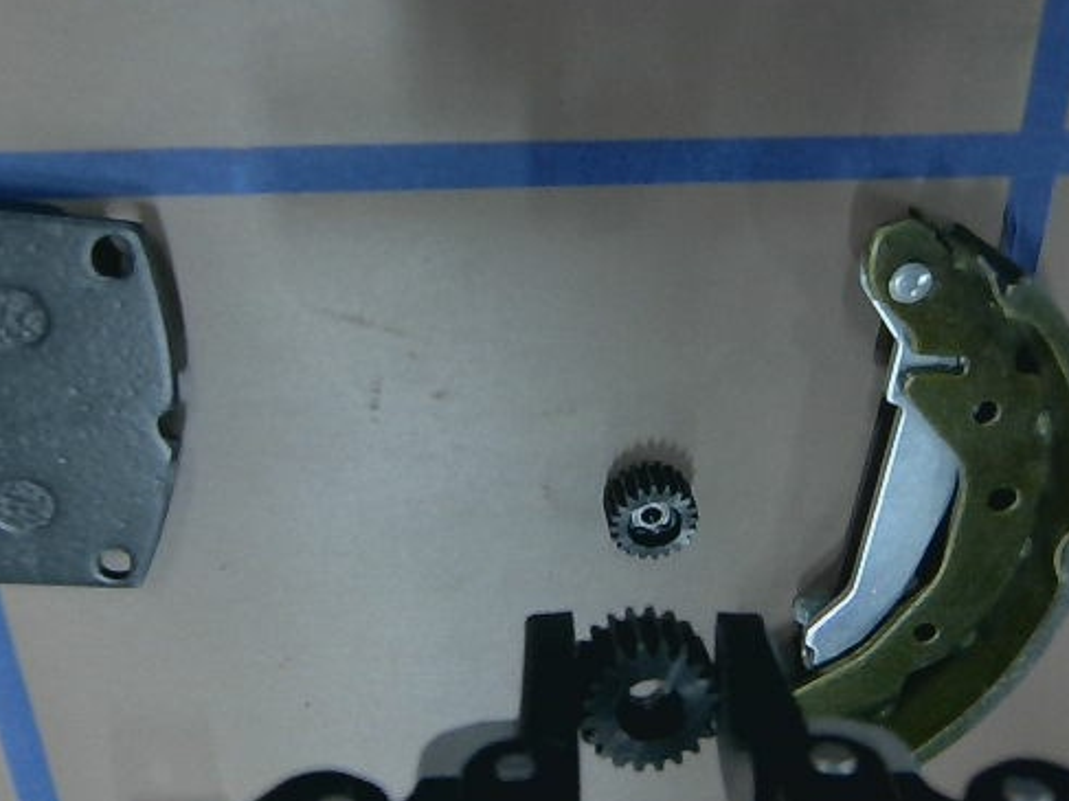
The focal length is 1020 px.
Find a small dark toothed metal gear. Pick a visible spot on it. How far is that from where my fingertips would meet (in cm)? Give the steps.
Where the fingertips would meet: pixel (644, 676), depth ≈ 16.0 cm
Small dark toothed metal gear: pixel (650, 701), depth ≈ 13.4 cm
Forward = object depth - fingertip depth = 13.4 - 16.0 = -2.6 cm
Right of the fingertips ≈ -0.1 cm
Down from the fingertips ≈ -0.6 cm
Straight-line distance = √(forward² + right² + down²) = √((-2.6)² + (-0.1)² + (-0.6)²) = 2.7 cm
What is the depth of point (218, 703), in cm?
26.2
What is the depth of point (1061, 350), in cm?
20.9
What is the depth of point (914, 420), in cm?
23.3
